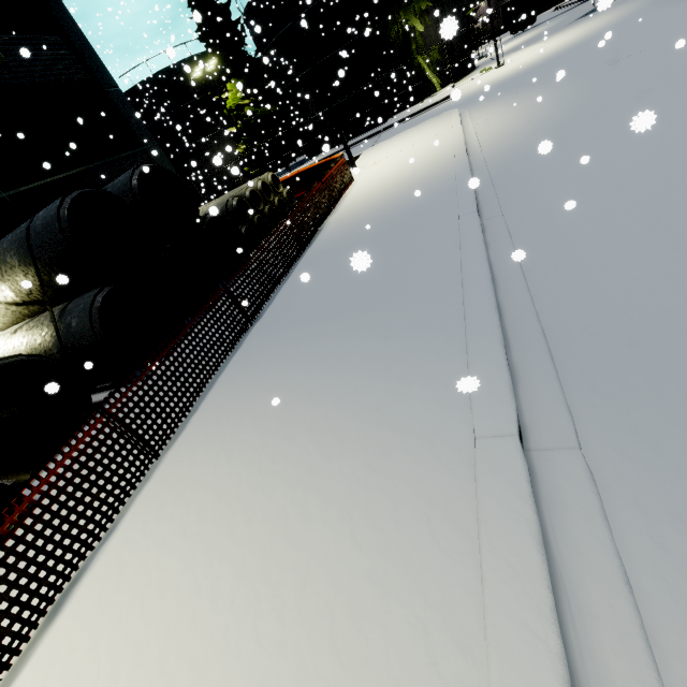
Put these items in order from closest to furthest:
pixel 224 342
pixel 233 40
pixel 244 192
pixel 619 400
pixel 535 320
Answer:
pixel 619 400, pixel 535 320, pixel 224 342, pixel 244 192, pixel 233 40

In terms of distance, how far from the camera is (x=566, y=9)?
43281 millimetres

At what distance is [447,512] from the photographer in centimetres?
250

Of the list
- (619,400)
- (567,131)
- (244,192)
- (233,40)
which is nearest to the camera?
(619,400)

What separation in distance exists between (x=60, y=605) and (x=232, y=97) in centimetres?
3702

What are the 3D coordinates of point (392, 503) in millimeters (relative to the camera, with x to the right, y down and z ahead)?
(387, 1272, 2723)

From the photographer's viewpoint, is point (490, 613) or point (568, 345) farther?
point (568, 345)

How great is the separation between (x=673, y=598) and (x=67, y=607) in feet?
16.0

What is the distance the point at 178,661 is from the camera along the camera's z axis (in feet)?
8.26

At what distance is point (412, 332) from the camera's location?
438cm

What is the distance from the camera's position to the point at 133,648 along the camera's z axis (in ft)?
8.93

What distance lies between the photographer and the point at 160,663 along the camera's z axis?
8.36 ft

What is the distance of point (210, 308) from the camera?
596 cm

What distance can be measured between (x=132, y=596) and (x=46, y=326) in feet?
23.2

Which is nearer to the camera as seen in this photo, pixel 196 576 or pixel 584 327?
pixel 196 576

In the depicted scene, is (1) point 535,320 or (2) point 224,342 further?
(2) point 224,342

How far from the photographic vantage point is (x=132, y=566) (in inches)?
133

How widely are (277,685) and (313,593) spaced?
0.51m

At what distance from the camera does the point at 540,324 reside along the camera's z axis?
3803 mm

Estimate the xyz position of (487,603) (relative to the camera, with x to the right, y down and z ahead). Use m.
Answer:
(0.84, 1.51, 1.99)

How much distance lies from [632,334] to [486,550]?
8.42 feet

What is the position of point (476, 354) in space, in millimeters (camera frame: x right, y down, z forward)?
(1364, 116, 3535)

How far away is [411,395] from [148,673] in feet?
9.93
